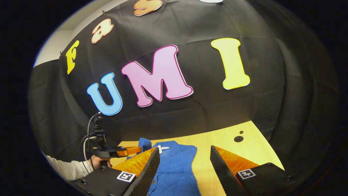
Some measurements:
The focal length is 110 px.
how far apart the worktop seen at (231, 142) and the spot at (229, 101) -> The distance is about 27 centimetres.
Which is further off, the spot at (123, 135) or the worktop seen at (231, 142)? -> The spot at (123, 135), by depth.
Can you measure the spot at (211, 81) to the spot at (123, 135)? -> 84 centimetres
